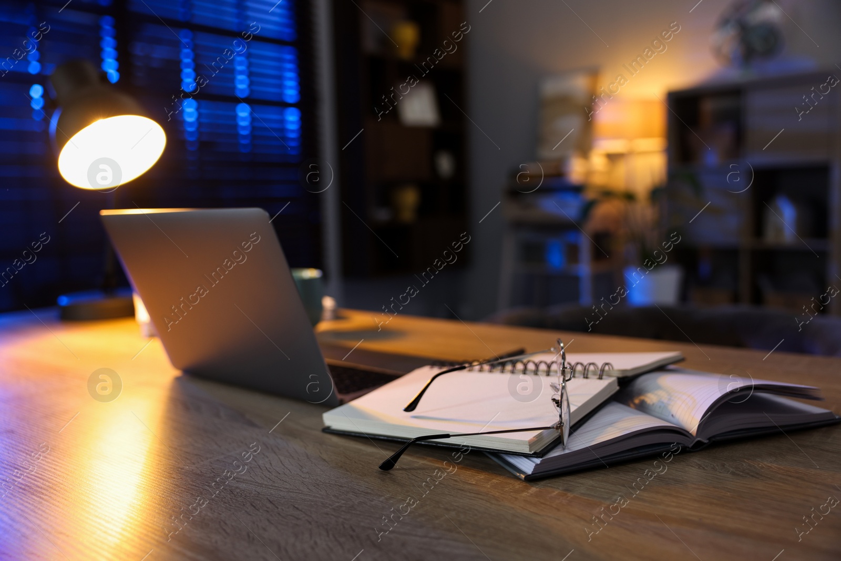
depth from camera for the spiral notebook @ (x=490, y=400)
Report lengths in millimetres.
830 mm
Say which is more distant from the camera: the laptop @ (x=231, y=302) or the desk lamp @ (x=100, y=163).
the desk lamp
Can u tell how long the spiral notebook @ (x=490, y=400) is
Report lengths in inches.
11.9 in
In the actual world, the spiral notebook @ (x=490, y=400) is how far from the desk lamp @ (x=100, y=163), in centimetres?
69.2 cm
